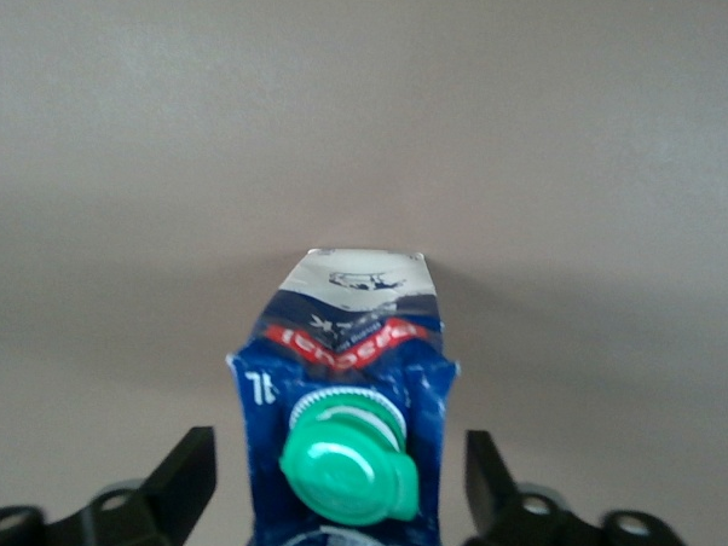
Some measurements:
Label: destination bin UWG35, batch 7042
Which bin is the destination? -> UWG35
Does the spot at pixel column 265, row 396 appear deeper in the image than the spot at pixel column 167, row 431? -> no
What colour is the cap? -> Green
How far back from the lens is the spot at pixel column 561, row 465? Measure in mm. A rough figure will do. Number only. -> 331
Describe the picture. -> A blue and white carton with a green screw cap and a red band of lettering sits between two open black gripper fingers against a plain greyish-beige surface.
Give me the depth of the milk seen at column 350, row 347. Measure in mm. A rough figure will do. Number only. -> 150
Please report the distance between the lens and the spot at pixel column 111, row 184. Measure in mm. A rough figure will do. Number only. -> 307
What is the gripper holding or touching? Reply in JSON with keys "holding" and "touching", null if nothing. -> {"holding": null, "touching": null}
